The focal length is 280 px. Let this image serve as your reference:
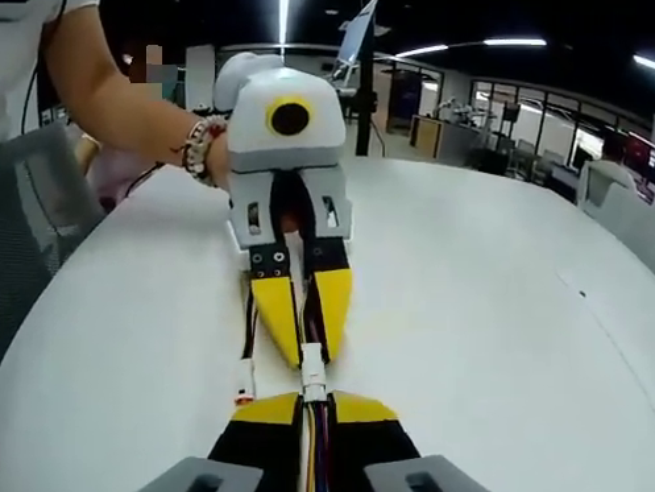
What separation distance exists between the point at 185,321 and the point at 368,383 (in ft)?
0.411

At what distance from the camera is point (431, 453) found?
10.3cm

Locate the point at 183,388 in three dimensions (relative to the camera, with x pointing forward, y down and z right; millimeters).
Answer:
(123, 77, -78)

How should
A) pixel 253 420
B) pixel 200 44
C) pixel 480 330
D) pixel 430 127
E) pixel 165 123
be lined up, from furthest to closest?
pixel 200 44 → pixel 430 127 → pixel 165 123 → pixel 480 330 → pixel 253 420

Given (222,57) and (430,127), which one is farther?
(222,57)

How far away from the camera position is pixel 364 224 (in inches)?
12.11

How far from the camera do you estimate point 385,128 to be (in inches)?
229.33

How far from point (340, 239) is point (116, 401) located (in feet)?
0.546

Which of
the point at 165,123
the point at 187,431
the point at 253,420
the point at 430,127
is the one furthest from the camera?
the point at 430,127

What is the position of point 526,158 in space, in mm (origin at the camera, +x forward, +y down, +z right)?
(4123, -1744, 3804)

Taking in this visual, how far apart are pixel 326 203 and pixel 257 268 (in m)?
0.062

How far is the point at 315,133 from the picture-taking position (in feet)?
0.538

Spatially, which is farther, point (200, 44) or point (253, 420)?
point (200, 44)

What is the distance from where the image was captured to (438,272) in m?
0.240

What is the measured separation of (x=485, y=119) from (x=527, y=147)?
1035mm

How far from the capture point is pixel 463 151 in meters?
4.610

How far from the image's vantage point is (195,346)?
0.490ft

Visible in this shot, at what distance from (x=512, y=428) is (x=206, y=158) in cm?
30.8

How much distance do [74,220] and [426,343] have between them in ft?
1.323

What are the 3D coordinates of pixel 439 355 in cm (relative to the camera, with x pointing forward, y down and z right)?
(15.9, 6.9, 7.3)

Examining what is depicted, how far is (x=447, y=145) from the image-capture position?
456.4 cm

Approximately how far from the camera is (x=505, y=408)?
122mm

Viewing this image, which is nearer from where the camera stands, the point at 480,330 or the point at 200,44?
the point at 480,330
